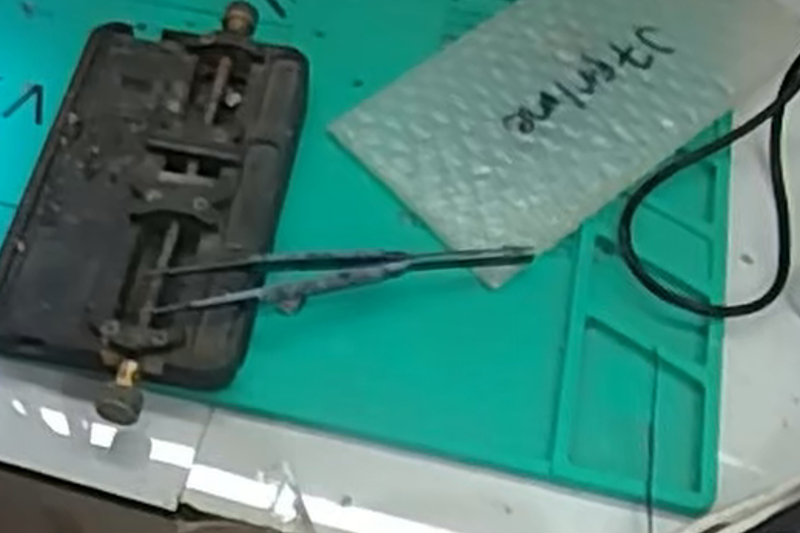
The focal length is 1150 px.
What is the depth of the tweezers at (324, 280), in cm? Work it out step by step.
Edge pixels: (162, 275), (523, 266)
Actual span across the line of sight: about 12.1 cm
Apparent span = sqrt((523 - 162)^2 + (275 - 266)^2) = 361 px
Distance from the camera = focal length * actual span / apparent span = 1150 * 12.1 / 361 = 38.5 cm
